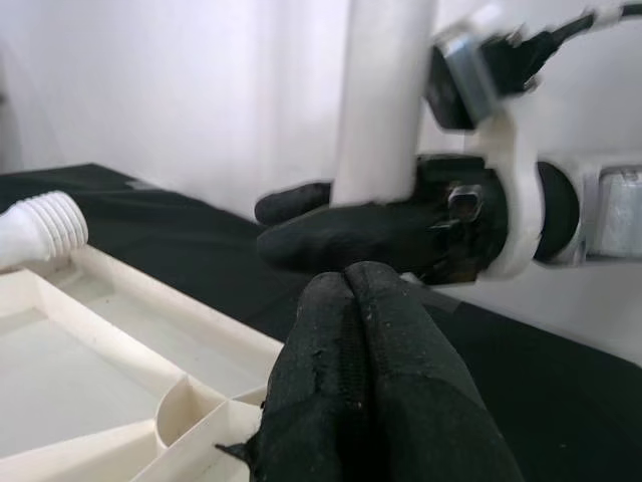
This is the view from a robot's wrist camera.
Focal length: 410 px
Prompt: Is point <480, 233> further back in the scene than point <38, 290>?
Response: no

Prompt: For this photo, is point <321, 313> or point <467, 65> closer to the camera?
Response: Point <321, 313> is closest.

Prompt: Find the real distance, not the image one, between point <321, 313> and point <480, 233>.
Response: Just about 12.9 cm.

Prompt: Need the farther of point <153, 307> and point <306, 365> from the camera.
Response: Point <153, 307>.

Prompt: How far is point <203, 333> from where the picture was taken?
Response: 29.7 cm or so.

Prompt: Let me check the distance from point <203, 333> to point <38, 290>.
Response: roughly 12.7 cm

